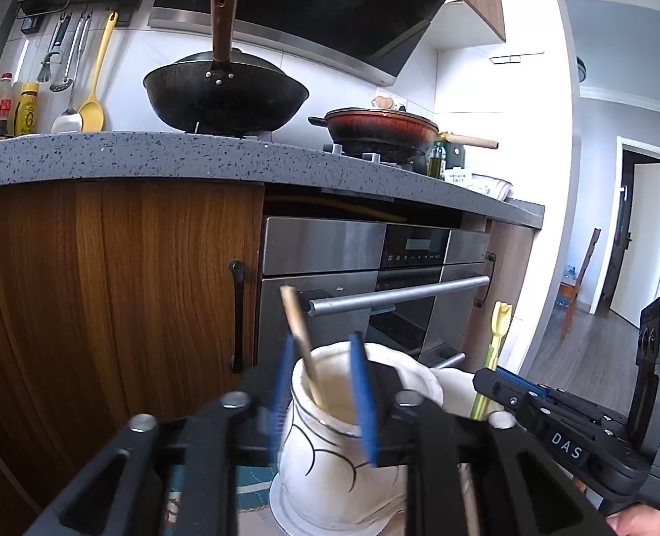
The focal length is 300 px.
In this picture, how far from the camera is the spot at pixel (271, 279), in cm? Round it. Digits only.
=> 38
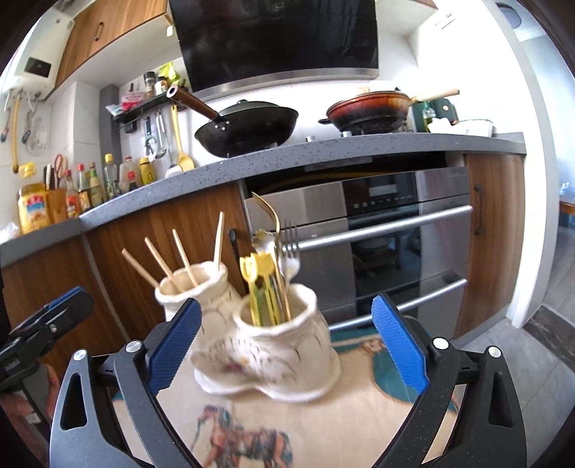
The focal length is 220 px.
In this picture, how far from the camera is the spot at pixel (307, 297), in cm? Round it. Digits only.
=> 21
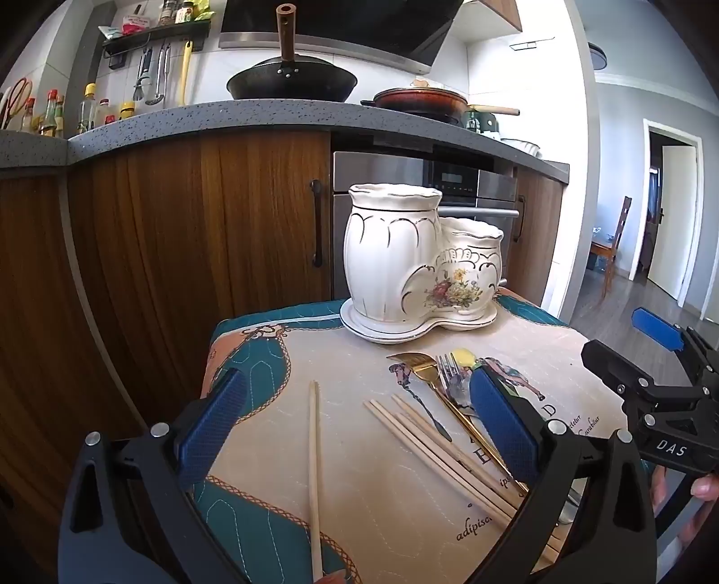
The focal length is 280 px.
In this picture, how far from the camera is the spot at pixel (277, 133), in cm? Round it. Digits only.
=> 38
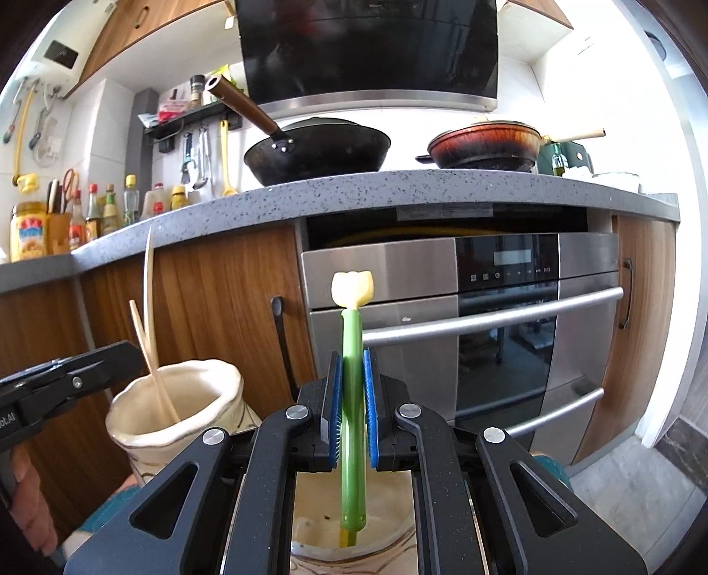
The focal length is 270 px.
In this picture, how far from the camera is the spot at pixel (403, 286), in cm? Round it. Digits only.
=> 35
